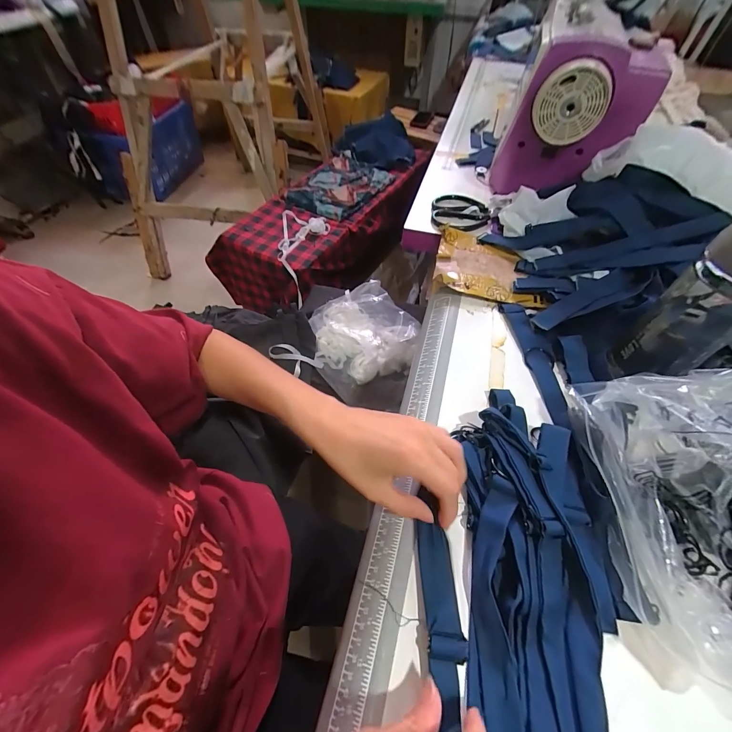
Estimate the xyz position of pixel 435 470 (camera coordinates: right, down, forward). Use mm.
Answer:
(52, 77, 253)

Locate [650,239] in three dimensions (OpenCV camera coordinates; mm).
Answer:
(370, -164, 443)

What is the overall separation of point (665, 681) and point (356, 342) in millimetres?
606

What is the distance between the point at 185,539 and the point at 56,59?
274.2cm

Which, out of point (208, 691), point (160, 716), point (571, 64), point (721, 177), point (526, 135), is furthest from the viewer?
point (526, 135)

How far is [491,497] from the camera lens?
0.293 meters

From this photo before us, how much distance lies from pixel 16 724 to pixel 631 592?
37.6cm

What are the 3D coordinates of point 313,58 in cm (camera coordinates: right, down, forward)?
(-28.6, -168.7, 186.7)

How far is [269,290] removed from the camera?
1.126 meters

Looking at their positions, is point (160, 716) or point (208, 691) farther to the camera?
point (208, 691)

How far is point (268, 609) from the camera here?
1.364 feet

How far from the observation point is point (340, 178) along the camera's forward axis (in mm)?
1260

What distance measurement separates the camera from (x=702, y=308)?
294mm

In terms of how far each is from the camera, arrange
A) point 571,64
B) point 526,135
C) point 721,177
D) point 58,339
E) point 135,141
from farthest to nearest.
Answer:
point 135,141 → point 526,135 → point 571,64 → point 721,177 → point 58,339

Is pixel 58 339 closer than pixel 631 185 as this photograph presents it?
Yes

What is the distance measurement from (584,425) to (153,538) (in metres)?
0.371

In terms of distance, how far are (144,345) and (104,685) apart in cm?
22.7

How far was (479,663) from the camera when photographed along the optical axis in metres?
0.246

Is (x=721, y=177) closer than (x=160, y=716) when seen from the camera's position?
No

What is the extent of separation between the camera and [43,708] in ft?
0.546

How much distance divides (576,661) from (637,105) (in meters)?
0.660

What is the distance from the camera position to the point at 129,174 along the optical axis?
1312mm

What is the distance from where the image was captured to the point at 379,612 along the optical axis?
26.7 cm
